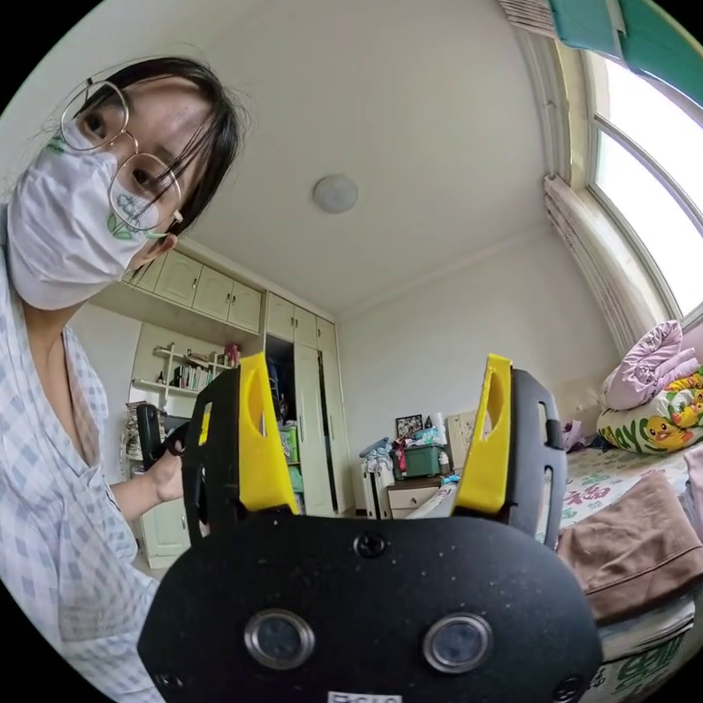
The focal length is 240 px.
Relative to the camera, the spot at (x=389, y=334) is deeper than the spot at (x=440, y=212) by 4 feet.
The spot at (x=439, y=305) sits 11 feet from the camera.
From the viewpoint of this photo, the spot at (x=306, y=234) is 9 feet away.
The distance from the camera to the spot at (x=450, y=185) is 7 feet.
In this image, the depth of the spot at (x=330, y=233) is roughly 9 feet.
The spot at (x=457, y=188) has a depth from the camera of 7 feet.
